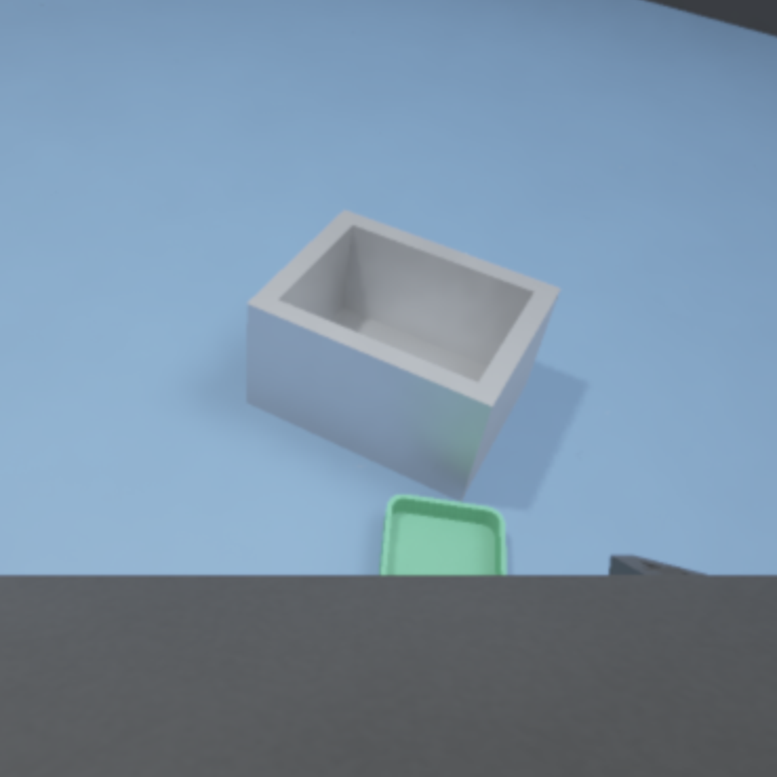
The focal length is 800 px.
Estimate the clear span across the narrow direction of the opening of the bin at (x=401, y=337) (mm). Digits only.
55
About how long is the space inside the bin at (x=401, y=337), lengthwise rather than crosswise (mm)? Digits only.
73
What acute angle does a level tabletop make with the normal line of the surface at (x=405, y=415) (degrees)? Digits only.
0
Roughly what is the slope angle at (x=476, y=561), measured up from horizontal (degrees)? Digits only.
0
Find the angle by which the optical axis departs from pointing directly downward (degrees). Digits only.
46
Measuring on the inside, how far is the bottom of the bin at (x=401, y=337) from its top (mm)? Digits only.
40
